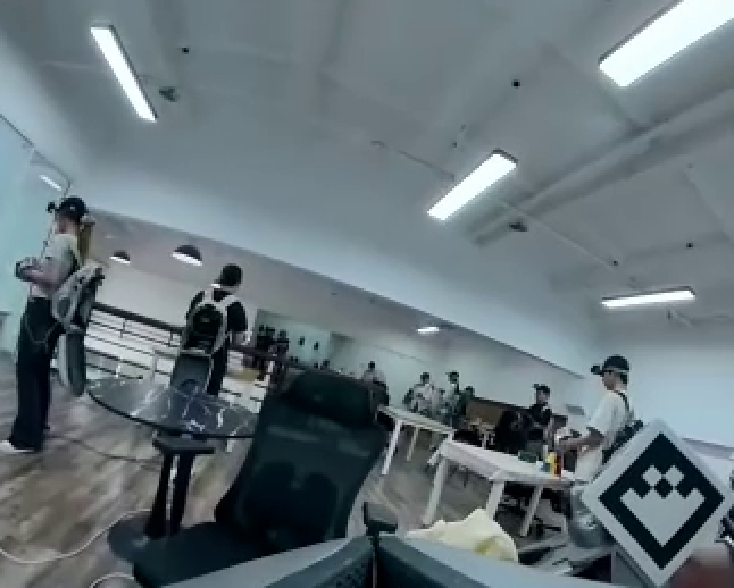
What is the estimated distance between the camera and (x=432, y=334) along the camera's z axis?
675.1 cm

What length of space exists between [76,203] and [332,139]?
3518 millimetres

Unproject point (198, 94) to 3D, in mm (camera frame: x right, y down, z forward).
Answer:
(-2326, -2912, 4463)

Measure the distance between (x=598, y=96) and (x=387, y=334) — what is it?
16.503ft

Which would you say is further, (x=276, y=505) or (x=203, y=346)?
(x=203, y=346)

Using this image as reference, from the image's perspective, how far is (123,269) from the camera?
5838 millimetres

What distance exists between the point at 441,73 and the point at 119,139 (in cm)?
468.2

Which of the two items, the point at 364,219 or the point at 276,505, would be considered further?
the point at 364,219

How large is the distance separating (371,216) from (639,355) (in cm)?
546.9

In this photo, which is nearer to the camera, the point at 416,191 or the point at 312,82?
the point at 312,82

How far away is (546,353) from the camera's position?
19.782ft

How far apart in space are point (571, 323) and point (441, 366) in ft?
9.068

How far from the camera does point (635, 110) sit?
2.598 meters

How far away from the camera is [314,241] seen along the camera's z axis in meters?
5.188

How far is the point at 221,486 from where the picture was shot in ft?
7.828

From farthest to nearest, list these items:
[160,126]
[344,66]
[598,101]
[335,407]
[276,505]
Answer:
1. [160,126]
2. [344,66]
3. [598,101]
4. [335,407]
5. [276,505]

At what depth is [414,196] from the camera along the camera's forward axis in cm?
552.3

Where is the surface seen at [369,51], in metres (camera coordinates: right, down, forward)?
(0.016, -2.573, 3.393)

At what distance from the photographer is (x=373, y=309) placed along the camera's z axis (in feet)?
21.732

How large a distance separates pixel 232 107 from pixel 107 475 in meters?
4.813

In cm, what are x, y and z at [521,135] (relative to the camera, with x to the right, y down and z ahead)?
(169.6, -184.2, 365.0)

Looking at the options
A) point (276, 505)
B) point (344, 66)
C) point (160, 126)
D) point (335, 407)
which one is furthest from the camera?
point (160, 126)

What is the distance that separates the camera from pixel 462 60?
3.126 meters
